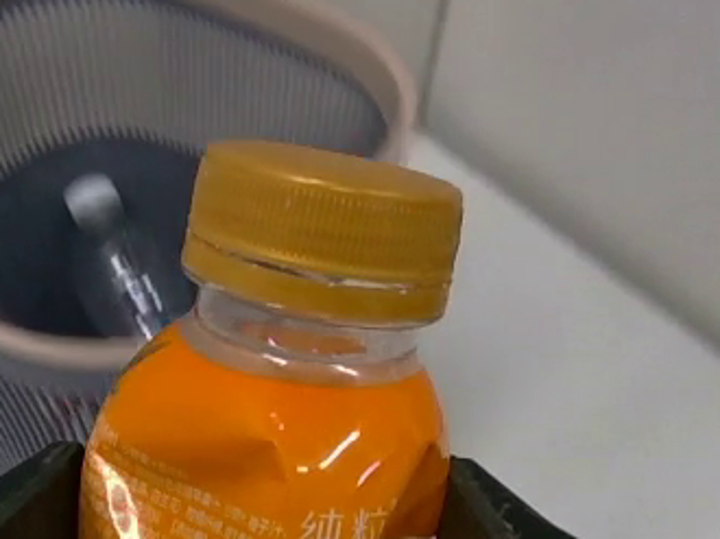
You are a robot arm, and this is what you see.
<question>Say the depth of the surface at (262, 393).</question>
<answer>11.8 centimetres.</answer>
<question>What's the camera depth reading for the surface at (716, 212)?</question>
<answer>71.3 centimetres.</answer>
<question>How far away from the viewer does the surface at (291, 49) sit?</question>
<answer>44.7 centimetres.</answer>
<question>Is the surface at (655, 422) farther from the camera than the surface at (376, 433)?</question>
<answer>Yes.</answer>
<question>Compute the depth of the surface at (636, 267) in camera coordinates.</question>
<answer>79.6 centimetres.</answer>
